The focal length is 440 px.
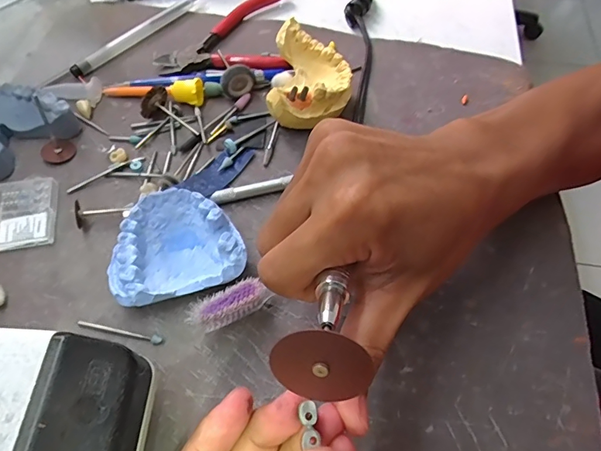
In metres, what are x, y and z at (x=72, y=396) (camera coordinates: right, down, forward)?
(-0.082, 0.061, 0.156)

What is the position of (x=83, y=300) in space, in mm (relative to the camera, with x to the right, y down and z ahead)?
(-119, 41, 240)

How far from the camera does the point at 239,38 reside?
36.3 centimetres

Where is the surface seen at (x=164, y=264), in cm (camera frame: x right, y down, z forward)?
(-7.5, 2.2, 24.1)

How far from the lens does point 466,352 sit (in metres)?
0.23

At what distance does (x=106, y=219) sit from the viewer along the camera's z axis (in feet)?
0.87

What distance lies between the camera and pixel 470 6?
406 mm

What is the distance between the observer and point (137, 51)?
350 mm

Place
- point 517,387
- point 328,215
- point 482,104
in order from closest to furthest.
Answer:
point 328,215 < point 517,387 < point 482,104

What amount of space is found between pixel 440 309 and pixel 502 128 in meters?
0.10

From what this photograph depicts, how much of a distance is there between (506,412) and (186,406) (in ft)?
0.52

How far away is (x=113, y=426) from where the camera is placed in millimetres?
163

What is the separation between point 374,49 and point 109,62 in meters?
0.21

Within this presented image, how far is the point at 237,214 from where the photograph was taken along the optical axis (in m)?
0.27

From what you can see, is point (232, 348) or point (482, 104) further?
point (482, 104)

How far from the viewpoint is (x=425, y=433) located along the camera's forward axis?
210 mm

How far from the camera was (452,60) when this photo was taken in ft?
1.14

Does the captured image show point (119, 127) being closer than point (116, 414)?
No

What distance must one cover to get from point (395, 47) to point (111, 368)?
31.3 cm

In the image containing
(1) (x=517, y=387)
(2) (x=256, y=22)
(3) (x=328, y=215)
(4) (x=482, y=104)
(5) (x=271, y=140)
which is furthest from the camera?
(2) (x=256, y=22)

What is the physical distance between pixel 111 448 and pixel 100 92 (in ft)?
0.81

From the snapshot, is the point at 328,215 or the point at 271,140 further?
the point at 271,140

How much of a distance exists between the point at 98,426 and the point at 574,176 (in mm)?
279
